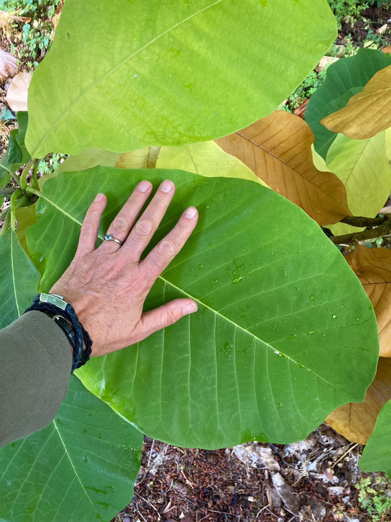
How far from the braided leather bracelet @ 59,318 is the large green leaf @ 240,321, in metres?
~0.189 m
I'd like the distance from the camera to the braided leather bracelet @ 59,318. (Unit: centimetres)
~49.9 cm
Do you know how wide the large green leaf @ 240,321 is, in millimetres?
~273 mm
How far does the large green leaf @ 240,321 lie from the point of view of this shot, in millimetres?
~479 mm
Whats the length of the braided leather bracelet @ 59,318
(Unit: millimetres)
~84 mm
